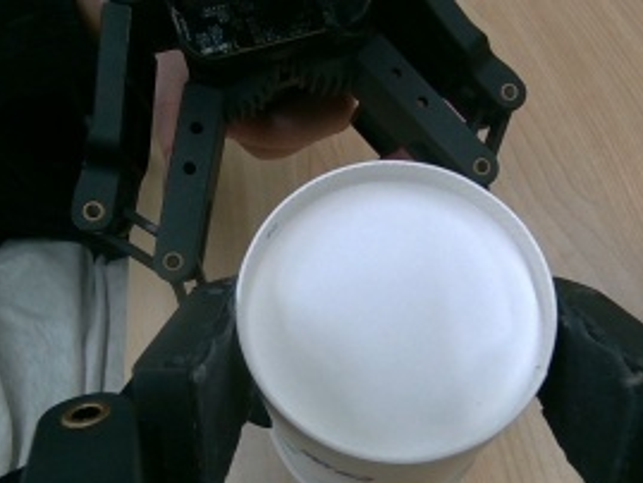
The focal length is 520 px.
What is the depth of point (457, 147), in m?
0.138
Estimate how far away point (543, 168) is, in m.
0.273
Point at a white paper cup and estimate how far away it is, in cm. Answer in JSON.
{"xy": [395, 302], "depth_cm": 8.4}
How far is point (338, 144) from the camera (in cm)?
31.9
